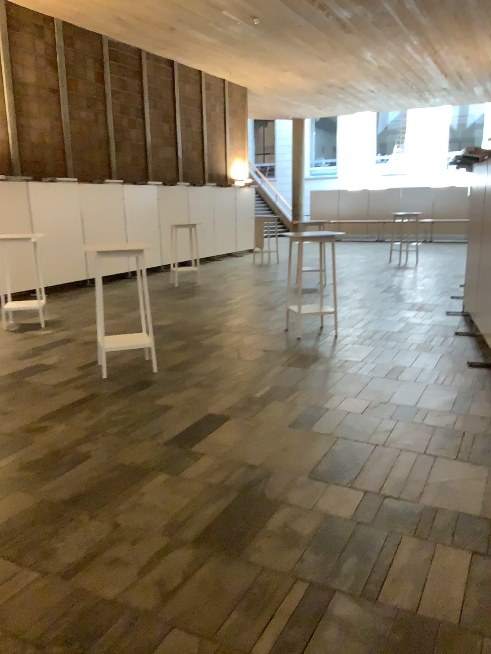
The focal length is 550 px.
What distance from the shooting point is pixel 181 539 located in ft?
8.43

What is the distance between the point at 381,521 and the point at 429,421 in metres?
1.40

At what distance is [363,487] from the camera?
301 centimetres

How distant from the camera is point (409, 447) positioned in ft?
11.5

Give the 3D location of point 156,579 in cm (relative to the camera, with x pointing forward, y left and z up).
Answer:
(230, 37, -109)

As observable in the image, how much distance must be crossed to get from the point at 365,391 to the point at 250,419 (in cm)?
113

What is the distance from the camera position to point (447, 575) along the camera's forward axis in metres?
2.32

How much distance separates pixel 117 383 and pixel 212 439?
4.70 ft

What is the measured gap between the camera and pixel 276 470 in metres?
3.23

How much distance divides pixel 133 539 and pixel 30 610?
54cm

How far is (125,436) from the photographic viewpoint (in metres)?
3.68

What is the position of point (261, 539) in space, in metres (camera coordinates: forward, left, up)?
(2.57, -0.08, -1.03)

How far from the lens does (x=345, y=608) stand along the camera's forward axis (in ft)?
6.97

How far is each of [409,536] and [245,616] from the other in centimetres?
92

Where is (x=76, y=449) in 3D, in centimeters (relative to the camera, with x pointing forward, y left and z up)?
(350, 107, -83)

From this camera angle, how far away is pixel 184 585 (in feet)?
7.42

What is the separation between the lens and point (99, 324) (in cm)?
498
